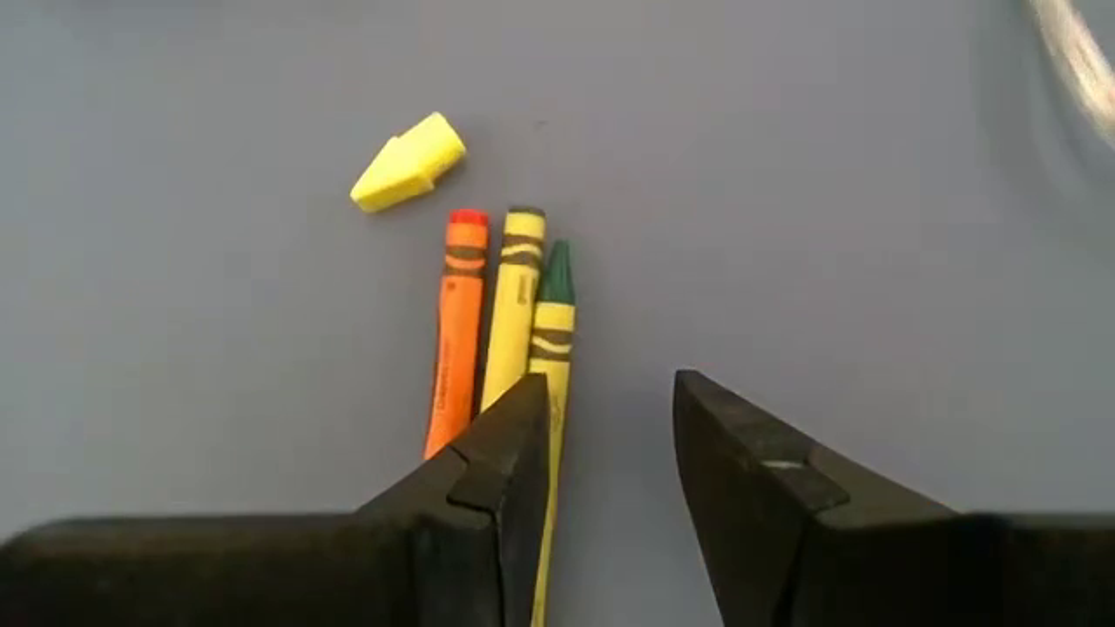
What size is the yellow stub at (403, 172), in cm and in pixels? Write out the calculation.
Actual size: about 2.6 cm
Edge pixels: (365, 211), (450, 126)
Size in pixels = sqrt((450 - 365)^2 + (211 - 126)^2) = 120 px
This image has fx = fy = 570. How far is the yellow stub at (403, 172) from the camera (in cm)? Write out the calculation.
Distance = focal length * actual size / size in pixels = 570 * 2.6 / 120 = 12.3 cm
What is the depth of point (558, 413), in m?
0.12
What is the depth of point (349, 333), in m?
0.13
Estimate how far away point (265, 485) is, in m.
0.12
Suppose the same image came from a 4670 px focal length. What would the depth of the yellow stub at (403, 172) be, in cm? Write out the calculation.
Distance = focal length * actual size / size in pixels = 4670 * 2.6 / 120 = 101.2 cm
